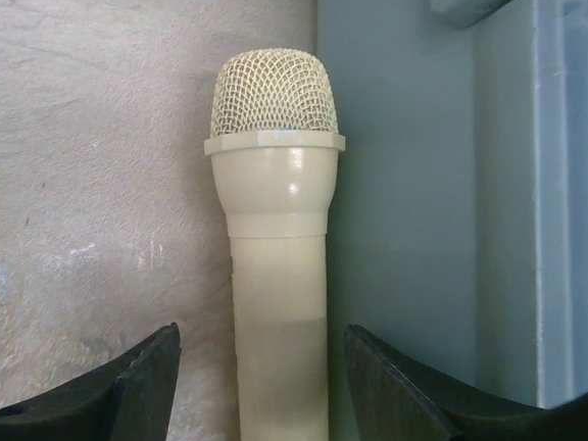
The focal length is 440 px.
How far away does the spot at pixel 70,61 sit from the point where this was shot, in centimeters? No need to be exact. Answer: 15
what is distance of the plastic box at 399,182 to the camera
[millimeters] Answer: 143
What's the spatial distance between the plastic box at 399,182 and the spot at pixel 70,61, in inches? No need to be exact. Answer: 5
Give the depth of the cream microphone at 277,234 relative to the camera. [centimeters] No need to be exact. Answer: 15
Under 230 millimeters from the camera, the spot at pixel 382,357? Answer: yes
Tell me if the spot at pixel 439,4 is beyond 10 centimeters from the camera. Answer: yes
